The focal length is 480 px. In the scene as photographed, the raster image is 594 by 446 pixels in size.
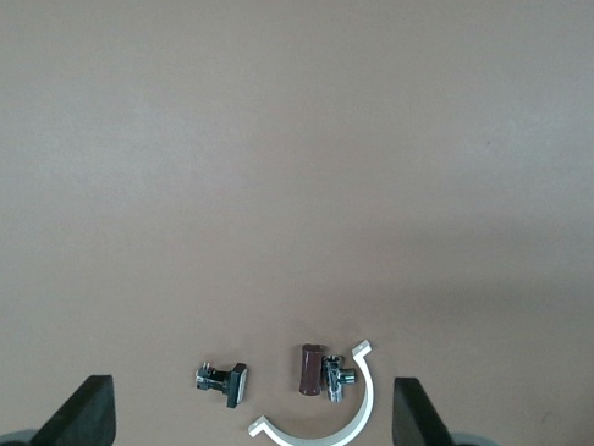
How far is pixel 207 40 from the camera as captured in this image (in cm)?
59.5

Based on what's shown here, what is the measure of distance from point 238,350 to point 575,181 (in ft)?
1.623

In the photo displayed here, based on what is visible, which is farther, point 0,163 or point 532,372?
point 532,372

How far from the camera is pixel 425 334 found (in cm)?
63.6

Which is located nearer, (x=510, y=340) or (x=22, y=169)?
(x=22, y=169)

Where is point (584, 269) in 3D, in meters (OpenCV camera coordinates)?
(0.383, 0.062, 0.636)

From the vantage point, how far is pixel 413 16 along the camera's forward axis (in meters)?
0.602

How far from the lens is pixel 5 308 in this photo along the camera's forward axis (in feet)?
2.014

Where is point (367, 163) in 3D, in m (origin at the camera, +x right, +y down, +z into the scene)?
(0.090, -0.077, 0.615)

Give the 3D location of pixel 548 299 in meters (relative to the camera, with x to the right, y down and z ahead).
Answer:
(0.335, 0.103, 0.638)

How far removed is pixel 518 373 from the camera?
2.117 feet

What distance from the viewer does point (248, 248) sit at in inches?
24.36

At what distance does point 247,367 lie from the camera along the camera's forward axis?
0.632 metres

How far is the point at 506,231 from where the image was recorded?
24.75 inches

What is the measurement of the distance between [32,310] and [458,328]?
56.9cm

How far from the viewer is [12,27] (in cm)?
58.5

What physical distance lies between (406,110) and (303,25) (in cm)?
16.9

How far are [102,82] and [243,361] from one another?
1.332 ft

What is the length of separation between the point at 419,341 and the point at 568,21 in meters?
0.454

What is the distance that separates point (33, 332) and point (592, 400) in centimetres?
76.2

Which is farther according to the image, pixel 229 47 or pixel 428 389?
pixel 428 389
